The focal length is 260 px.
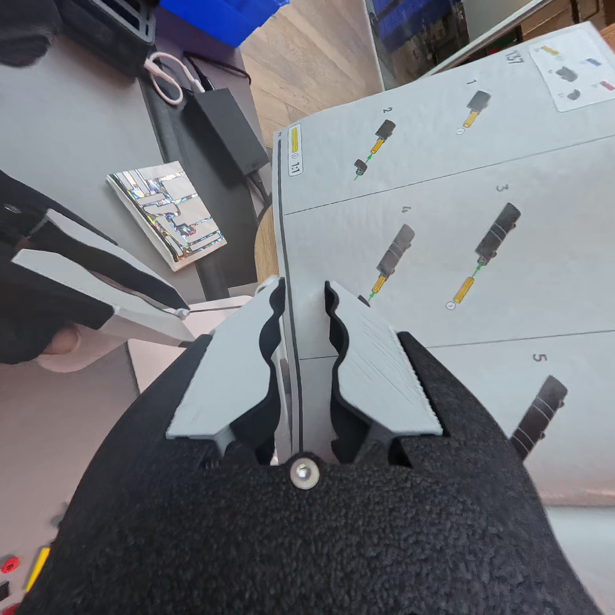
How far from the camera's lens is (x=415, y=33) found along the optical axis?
3.482 metres

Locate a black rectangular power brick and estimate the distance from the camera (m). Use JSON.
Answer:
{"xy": [229, 133], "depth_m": 0.336}

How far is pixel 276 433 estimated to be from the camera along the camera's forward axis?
153mm

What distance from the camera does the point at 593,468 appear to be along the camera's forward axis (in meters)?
0.113

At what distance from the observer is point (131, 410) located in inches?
2.67

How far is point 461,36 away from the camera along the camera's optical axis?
112.94 inches

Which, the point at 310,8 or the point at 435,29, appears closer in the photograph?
the point at 310,8

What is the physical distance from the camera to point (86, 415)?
21.3cm

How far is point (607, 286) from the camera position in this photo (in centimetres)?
11.6

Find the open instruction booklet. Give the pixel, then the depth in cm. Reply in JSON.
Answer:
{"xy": [466, 233], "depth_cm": 13.4}

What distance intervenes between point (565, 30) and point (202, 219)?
322mm

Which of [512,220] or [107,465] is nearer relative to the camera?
[107,465]

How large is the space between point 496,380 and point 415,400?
0.260ft

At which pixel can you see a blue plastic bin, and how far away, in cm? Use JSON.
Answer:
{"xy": [229, 16], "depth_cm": 34.6}

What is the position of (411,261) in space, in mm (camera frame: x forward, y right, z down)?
(139, 56, -25)

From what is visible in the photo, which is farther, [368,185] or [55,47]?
[55,47]

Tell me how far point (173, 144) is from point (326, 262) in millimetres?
281

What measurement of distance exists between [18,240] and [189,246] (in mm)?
174

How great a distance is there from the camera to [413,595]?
0.125 feet

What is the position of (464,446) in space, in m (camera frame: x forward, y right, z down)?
(0.060, 0.037, 0.032)
